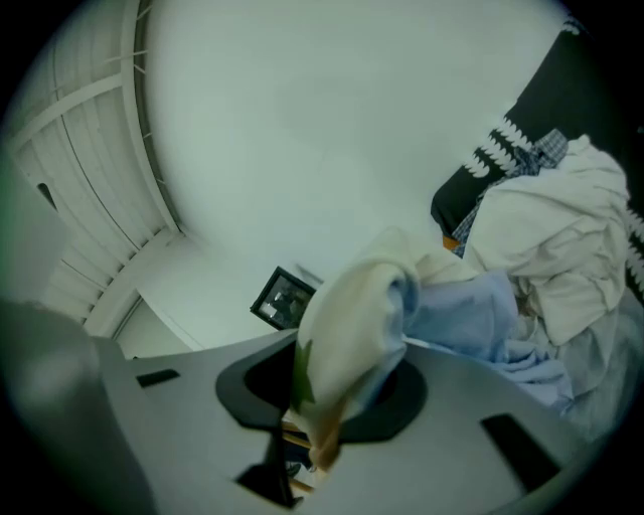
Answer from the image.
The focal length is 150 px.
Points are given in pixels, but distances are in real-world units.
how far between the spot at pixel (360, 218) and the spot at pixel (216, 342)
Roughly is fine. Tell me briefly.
Best guess: 1562 millimeters.
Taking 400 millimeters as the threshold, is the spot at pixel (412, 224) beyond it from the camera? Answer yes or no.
yes
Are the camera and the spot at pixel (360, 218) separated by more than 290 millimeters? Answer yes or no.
yes
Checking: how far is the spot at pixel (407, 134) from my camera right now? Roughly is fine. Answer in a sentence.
I'd say 334 millimeters.
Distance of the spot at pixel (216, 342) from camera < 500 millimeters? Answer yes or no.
no
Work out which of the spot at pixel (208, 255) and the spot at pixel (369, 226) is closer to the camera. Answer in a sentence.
The closer one is the spot at pixel (369, 226).
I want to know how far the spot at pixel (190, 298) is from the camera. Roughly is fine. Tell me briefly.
1276 millimeters.
